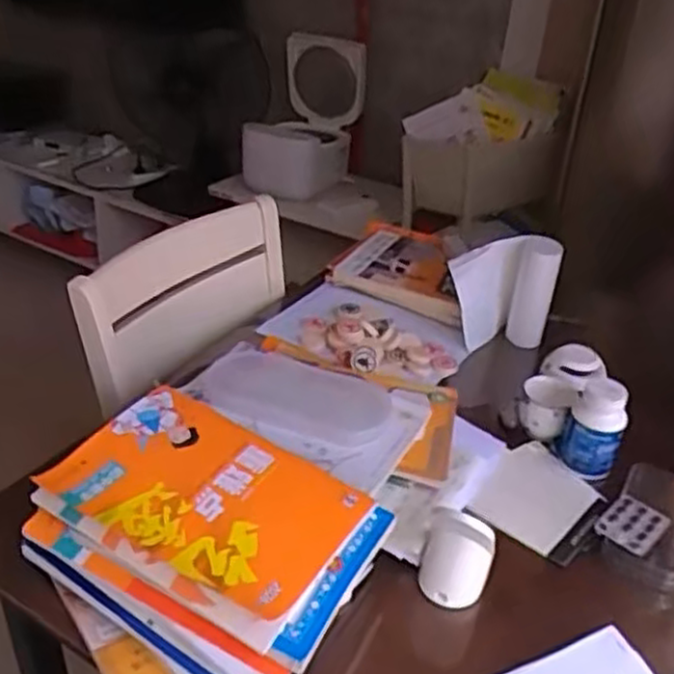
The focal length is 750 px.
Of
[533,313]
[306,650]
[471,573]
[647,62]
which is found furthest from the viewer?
[647,62]

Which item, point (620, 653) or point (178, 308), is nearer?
point (620, 653)

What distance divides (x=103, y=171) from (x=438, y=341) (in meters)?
1.979

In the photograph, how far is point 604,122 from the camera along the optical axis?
1569 millimetres

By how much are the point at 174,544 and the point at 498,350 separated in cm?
64.5

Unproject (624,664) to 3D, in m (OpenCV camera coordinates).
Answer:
(0.248, 0.283, 0.657)

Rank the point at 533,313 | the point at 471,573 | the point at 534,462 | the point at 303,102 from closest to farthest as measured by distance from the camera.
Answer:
1. the point at 471,573
2. the point at 534,462
3. the point at 533,313
4. the point at 303,102

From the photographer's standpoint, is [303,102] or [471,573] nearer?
[471,573]

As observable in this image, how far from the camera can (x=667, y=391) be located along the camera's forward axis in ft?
4.771

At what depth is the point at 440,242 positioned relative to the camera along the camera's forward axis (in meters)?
1.353

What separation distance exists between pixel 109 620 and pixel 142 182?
1.951 meters

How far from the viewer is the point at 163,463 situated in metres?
0.743

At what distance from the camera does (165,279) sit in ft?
3.637

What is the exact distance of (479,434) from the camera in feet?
3.070

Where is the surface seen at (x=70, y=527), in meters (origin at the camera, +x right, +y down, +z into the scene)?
(-0.248, 0.178, 0.695)

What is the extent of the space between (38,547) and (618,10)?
1.405 metres

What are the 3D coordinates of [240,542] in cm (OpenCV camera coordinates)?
(-8.7, 18.5, 67.6)

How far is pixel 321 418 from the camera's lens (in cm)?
88.2

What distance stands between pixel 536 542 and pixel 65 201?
2.186 meters

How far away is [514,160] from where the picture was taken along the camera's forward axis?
1708 millimetres

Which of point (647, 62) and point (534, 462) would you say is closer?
point (534, 462)

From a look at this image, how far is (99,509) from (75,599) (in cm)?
9.3

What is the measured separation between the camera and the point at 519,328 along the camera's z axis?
114.8cm
